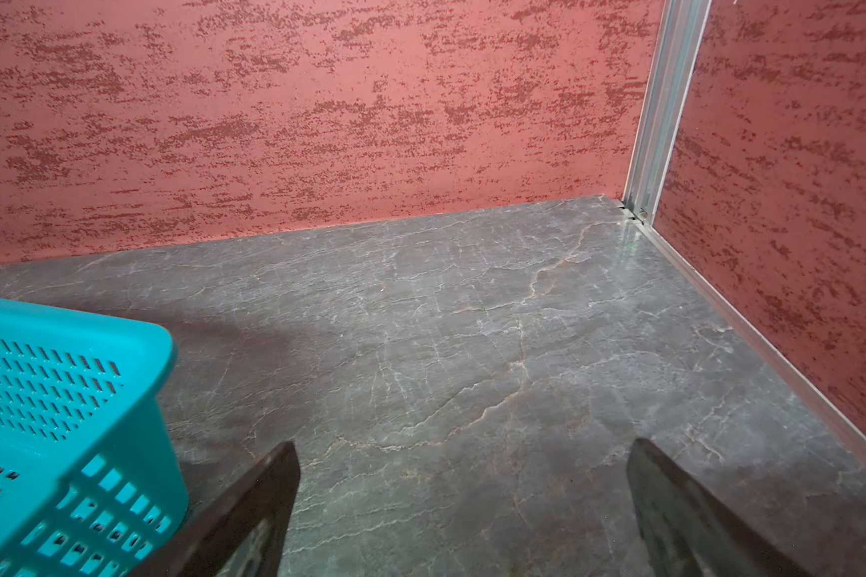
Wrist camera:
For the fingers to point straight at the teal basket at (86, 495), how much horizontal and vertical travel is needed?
About 15.0 cm to the left and 4.7 cm down.

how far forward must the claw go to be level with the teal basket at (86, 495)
1.9 cm.

